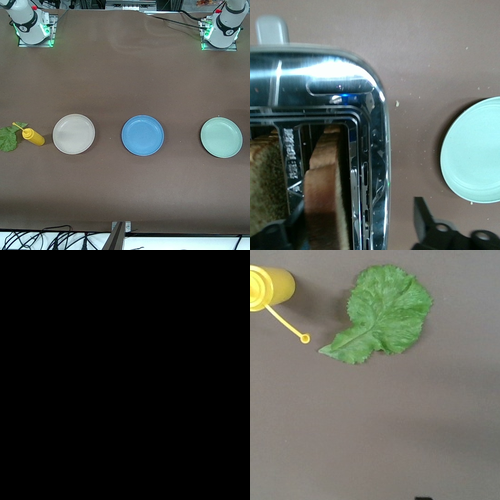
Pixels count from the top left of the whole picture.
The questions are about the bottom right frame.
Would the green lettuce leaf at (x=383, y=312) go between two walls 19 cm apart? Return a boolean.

true

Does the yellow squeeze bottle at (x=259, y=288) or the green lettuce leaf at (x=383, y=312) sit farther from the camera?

the green lettuce leaf

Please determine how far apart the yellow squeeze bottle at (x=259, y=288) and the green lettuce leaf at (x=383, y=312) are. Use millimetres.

196 mm

